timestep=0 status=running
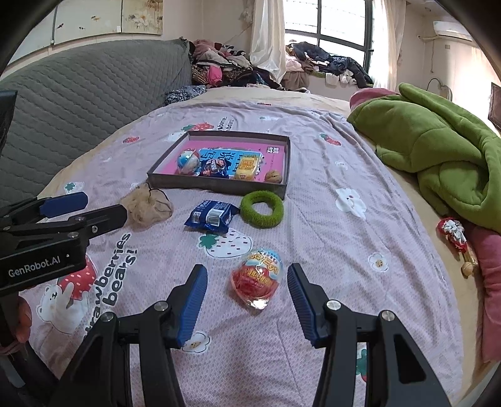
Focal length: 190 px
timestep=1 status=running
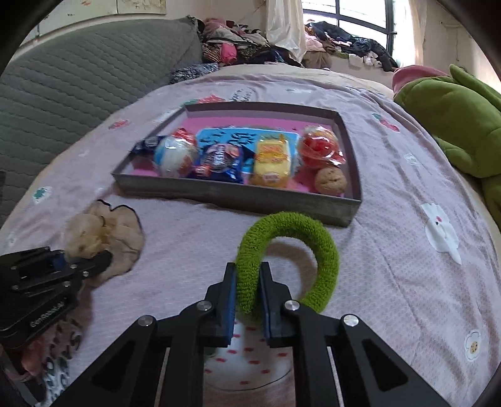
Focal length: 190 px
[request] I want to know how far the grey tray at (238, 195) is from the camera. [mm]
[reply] 176 mm or so.
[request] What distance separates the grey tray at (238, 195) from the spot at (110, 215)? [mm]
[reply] It's about 129 mm.
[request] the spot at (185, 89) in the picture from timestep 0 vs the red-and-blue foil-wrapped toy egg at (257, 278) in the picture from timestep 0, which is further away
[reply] The spot at (185, 89) in the picture from timestep 0 is the more distant one.
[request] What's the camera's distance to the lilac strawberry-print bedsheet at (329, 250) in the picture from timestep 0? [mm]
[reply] The depth is 260 mm.
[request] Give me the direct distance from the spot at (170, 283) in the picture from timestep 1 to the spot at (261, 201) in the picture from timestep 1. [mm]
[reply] That's roughly 105 mm.
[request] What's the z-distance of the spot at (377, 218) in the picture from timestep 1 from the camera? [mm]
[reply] About 166 mm.
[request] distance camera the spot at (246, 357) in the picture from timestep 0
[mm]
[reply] Maybe 164 mm.
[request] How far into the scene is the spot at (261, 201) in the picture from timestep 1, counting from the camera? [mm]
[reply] Approximately 174 mm.
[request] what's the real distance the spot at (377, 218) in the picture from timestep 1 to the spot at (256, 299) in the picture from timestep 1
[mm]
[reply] Close to 151 mm.
